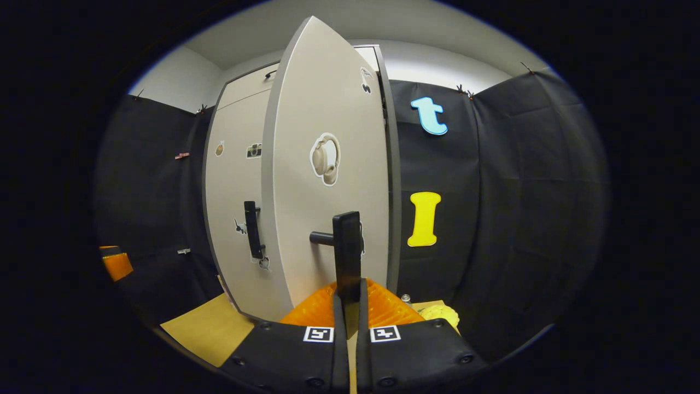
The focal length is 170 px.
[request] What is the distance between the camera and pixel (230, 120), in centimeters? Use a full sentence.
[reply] Looking through the camera, pixel (230, 120) is about 19.3 cm away.
